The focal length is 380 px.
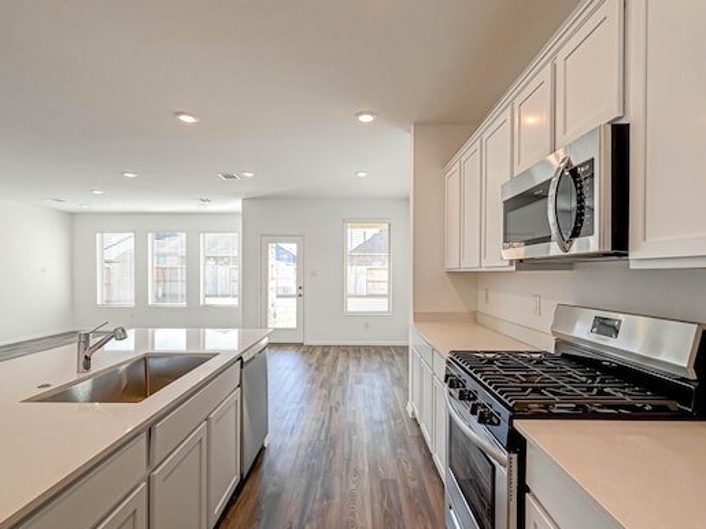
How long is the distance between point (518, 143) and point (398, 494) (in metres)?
2.12

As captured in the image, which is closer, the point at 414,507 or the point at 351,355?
the point at 414,507

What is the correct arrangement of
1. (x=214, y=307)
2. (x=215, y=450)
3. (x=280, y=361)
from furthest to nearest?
(x=214, y=307)
(x=280, y=361)
(x=215, y=450)

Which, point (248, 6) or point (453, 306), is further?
point (453, 306)

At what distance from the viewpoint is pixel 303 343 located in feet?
22.9

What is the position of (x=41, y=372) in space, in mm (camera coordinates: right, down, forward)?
(-1430, 496, 1741)

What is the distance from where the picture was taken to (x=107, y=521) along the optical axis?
3.39ft

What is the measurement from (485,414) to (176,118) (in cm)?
332

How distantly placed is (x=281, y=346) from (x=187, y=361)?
15.6ft

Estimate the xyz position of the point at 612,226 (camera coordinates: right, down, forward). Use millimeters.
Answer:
(778, -112, 1155)

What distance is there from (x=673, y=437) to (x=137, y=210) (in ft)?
30.7

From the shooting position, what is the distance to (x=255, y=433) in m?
2.61

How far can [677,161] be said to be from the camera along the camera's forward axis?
0.95 m

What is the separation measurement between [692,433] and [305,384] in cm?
397

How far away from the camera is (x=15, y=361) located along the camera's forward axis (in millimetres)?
1918

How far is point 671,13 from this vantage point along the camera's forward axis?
38.6 inches

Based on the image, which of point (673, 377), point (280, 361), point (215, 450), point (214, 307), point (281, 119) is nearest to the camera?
point (673, 377)

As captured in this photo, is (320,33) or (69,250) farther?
(69,250)

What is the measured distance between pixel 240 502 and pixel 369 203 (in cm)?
553

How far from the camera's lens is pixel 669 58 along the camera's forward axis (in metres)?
0.98

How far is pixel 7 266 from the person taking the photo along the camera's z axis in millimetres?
7026

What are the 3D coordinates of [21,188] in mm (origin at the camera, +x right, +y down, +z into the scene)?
(-5232, -1192, 6058)

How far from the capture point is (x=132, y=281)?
28.4 feet
